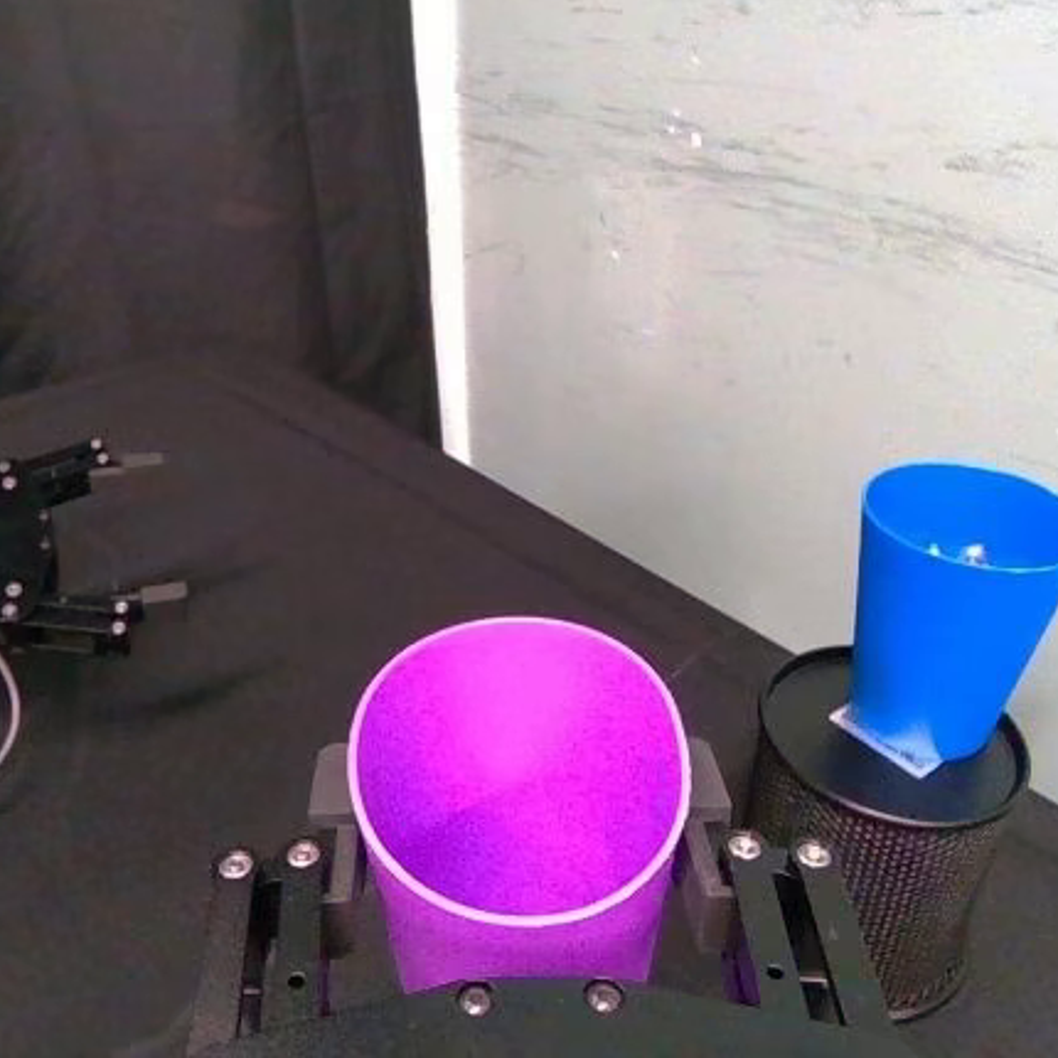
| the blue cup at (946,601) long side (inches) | 3.8 |
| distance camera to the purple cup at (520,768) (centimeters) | 17.3 |
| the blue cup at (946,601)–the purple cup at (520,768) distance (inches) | 6.6 |
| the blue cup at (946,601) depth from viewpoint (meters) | 0.277 |
